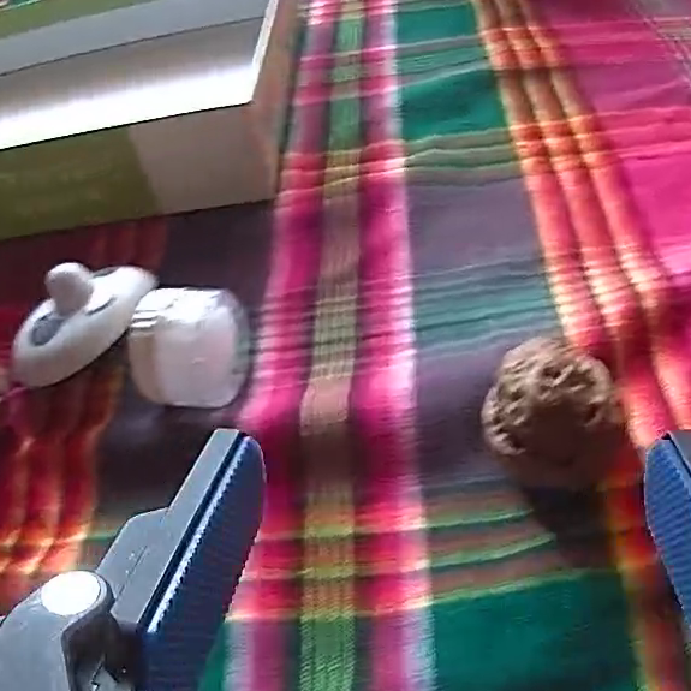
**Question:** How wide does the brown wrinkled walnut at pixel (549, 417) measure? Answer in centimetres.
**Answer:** 2.8

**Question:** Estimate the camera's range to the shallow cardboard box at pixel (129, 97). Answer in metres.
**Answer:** 0.285

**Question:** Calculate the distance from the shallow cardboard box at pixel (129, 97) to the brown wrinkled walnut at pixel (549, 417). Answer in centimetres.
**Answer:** 23.5

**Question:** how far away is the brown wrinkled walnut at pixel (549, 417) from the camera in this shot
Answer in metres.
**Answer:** 0.133

